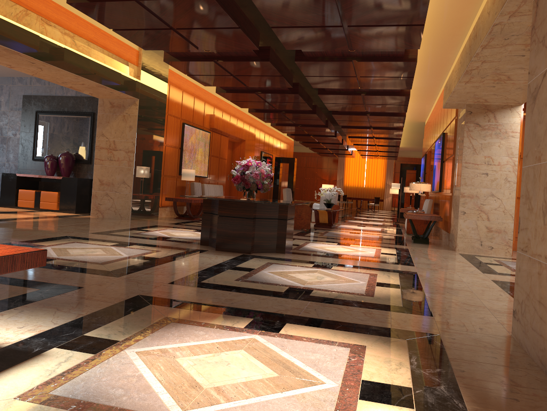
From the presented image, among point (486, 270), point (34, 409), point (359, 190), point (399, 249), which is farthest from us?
point (359, 190)

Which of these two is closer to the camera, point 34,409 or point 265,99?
point 34,409

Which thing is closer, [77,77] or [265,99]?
[77,77]

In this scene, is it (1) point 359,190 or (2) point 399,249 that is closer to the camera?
(2) point 399,249

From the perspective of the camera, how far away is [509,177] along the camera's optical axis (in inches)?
337

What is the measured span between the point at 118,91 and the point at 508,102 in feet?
25.0

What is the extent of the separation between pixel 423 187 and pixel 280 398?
28.5ft

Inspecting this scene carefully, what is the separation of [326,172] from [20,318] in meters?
31.6

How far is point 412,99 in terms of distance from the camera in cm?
1556

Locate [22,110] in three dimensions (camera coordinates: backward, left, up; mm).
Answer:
(-12700, 6729, 2036)

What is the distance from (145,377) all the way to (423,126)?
67.8 feet

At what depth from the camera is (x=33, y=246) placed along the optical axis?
231 inches

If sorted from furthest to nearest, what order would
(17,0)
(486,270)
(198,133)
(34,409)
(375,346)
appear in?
(198,133), (17,0), (486,270), (375,346), (34,409)

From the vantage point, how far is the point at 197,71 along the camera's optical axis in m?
10.0

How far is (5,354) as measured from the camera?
93.4 inches

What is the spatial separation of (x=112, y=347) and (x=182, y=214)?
9.69m

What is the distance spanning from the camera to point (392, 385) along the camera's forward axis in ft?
7.62

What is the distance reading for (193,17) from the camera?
22.2 feet

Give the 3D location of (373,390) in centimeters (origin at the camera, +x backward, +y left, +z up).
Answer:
(-224, -47, -96)

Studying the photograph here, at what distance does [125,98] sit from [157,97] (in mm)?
982

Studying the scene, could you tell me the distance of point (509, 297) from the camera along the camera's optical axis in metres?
4.75

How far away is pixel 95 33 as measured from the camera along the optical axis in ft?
30.0

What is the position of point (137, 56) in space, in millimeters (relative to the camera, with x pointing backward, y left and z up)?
(-10656, 3073, 2923)
